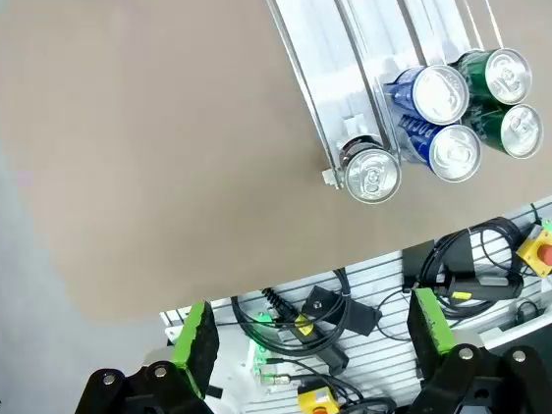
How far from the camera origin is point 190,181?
1.529 feet

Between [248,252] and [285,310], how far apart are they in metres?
0.23

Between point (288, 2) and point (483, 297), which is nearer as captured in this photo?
point (288, 2)

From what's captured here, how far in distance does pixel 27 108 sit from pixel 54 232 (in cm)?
21.0

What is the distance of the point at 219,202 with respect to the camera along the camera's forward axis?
47.2 centimetres

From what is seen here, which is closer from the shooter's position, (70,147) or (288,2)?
(288,2)

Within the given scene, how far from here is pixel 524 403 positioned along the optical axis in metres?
0.07

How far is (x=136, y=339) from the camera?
1748 mm

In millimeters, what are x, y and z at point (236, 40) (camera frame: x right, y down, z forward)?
(-49, -202, 400)

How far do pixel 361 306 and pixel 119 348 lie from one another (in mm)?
1661

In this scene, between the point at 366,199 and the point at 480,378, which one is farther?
the point at 366,199

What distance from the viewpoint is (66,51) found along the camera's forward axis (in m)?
0.42

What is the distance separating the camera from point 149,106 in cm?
43.6

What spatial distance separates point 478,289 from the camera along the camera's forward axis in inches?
23.09

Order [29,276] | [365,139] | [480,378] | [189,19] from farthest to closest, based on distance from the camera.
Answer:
[29,276]
[189,19]
[365,139]
[480,378]

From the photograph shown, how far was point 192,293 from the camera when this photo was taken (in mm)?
526

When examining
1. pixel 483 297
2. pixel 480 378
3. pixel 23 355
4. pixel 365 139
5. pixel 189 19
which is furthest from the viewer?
pixel 23 355

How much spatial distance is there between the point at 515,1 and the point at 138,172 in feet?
1.88

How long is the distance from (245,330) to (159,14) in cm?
57.6

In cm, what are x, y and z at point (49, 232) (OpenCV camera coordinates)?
(-38.6, 4.4, 52.2)

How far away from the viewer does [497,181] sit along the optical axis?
42.5 centimetres

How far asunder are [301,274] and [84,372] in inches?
84.03

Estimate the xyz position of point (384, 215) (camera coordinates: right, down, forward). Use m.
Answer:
(0.143, 0.011, 0.456)
